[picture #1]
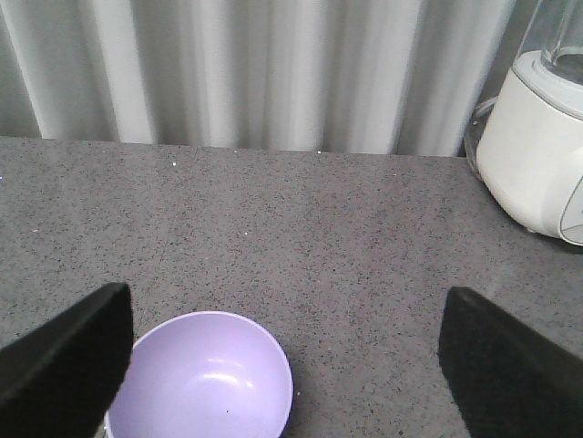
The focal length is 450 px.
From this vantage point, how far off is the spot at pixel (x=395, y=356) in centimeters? Looking through the camera, the spot at pixel (x=395, y=356) is about 43.0 centimetres away.
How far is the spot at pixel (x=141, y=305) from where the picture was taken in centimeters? The depth of the spot at pixel (x=141, y=305) is 46.0 centimetres.
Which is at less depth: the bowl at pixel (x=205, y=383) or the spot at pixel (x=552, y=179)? Checking the bowl at pixel (x=205, y=383) against the spot at pixel (x=552, y=179), the one with less depth is the bowl at pixel (x=205, y=383).
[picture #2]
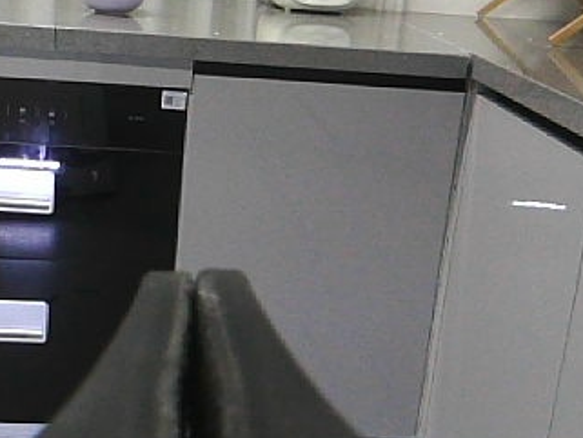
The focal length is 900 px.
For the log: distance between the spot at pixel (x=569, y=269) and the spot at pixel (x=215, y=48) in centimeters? The distance from the spot at pixel (x=569, y=269) to the spot at pixel (x=215, y=48) is 61.9 centimetres.
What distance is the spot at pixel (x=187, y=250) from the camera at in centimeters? The depth of the spot at pixel (x=187, y=250) is 156.4 centimetres.
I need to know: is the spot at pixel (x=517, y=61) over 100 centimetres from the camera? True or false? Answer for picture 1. false
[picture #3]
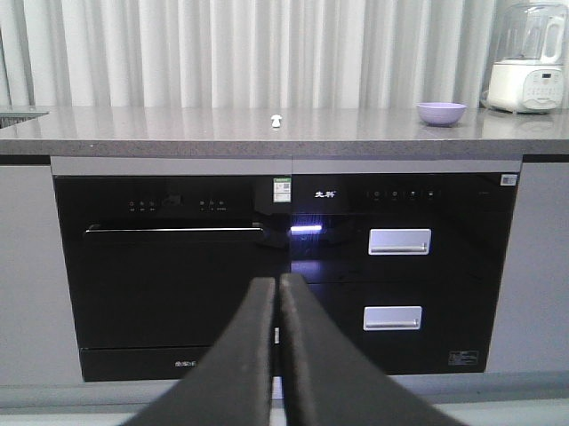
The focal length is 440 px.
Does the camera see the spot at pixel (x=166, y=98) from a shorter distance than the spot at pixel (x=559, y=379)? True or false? false
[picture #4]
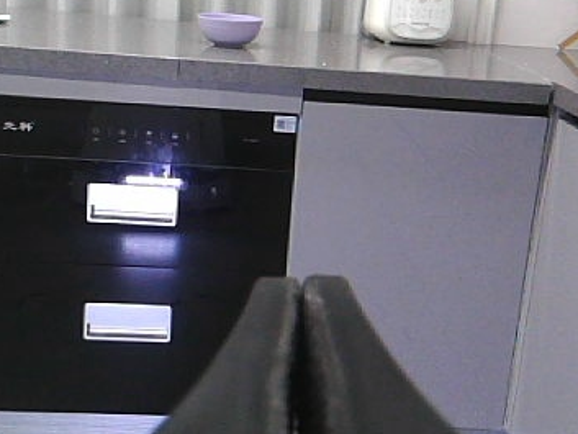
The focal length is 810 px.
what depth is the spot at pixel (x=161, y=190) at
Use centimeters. Looking through the camera, the spot at pixel (x=161, y=190) is about 151.4 centimetres away.
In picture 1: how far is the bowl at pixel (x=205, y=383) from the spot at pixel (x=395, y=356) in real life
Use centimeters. Between the spot at pixel (x=395, y=356) and the bowl at pixel (x=205, y=383), the distance is 17.8 centimetres.
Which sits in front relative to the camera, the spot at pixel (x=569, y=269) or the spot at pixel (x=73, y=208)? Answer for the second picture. Comparing the spot at pixel (x=569, y=269) with the spot at pixel (x=73, y=208), the nearer to the camera is the spot at pixel (x=569, y=269).
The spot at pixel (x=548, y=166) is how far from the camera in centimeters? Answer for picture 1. Along the camera's viewing axis, the spot at pixel (x=548, y=166) is 50.0 centimetres out.
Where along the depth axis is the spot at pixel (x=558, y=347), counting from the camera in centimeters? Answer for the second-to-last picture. The camera depth at the spot at pixel (x=558, y=347) is 131.4 centimetres.
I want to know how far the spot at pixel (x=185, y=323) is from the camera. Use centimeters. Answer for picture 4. Judging by eye, the spot at pixel (x=185, y=323) is 160.9 centimetres from the camera.
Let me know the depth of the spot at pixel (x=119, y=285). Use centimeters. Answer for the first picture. The camera is separated from the spot at pixel (x=119, y=285) by 11.2 centimetres.
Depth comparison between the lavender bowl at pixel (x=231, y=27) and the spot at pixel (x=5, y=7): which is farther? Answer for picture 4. Between the lavender bowl at pixel (x=231, y=27) and the spot at pixel (x=5, y=7), the more distant from the lens is the spot at pixel (x=5, y=7).
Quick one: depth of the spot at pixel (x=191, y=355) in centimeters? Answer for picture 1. The distance from the camera to the spot at pixel (x=191, y=355) is 38.6 centimetres.
